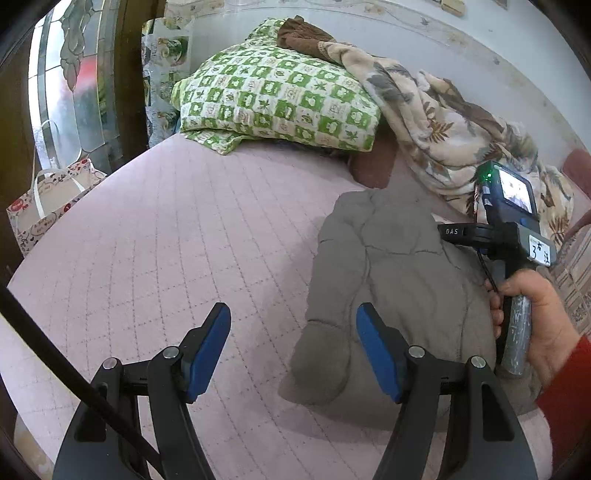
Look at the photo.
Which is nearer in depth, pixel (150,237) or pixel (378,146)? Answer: Pixel (150,237)
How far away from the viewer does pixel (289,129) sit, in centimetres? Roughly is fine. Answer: 43 centimetres
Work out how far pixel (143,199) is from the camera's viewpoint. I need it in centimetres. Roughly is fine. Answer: 33 centimetres
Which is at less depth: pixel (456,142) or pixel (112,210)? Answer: Pixel (112,210)
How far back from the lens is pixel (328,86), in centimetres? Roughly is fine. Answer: 35 centimetres
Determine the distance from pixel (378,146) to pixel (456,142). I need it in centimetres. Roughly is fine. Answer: 21 centimetres
